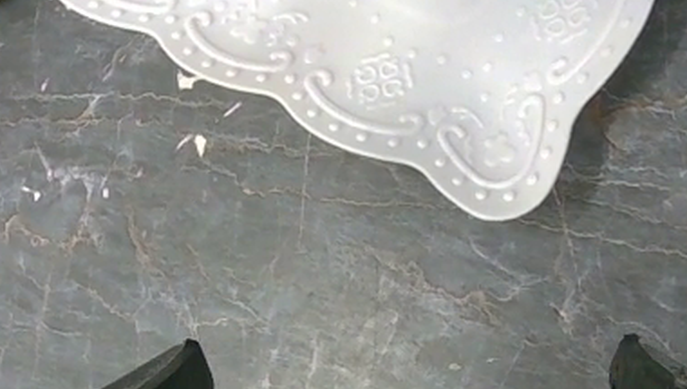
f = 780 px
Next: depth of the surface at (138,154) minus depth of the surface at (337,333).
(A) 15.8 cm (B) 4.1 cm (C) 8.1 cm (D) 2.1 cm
B
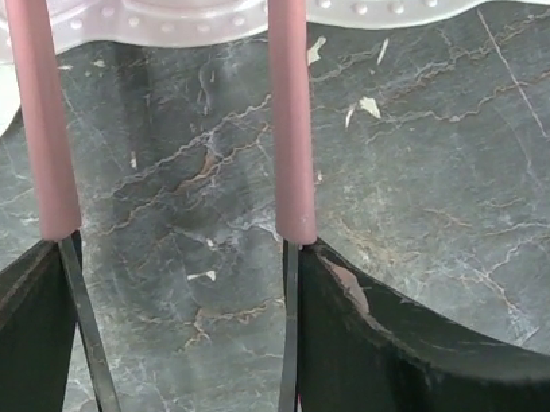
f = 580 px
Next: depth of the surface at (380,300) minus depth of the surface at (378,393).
2.1 cm
